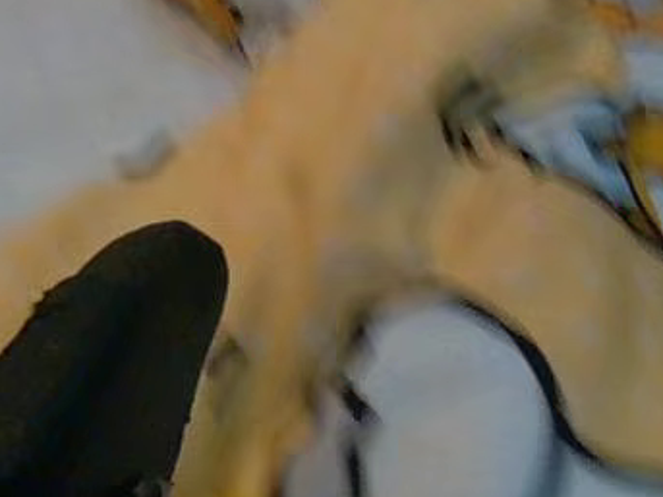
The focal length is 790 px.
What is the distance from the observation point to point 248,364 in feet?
0.858

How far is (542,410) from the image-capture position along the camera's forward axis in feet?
0.780

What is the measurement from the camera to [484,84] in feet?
1.035

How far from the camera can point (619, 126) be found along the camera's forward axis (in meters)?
0.322

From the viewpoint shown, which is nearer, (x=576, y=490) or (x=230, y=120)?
(x=576, y=490)

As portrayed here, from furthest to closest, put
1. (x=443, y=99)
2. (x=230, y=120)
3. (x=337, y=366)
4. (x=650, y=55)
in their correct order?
1. (x=650, y=55)
2. (x=230, y=120)
3. (x=443, y=99)
4. (x=337, y=366)

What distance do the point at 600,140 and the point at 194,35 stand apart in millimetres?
321

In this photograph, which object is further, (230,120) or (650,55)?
(650,55)

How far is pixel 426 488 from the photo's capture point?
232 millimetres

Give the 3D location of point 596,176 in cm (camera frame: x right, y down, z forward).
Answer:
(10.1, -2.7, 29.4)

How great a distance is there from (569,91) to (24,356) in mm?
292

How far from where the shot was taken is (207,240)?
0.105m

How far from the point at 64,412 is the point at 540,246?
0.229 metres

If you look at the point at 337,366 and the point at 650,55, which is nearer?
the point at 337,366

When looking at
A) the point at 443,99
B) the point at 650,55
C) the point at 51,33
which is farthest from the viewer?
the point at 51,33

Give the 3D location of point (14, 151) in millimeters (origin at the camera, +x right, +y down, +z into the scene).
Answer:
(-172, -53, 444)

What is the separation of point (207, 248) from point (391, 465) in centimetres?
15.3

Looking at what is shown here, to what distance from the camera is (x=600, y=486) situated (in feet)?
0.733

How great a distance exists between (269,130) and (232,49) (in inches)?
7.64

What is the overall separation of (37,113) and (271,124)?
0.205 meters

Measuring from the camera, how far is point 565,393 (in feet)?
0.788

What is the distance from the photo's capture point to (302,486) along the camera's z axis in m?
0.245

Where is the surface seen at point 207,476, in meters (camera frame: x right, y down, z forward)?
(-0.037, 0.069, 0.249)
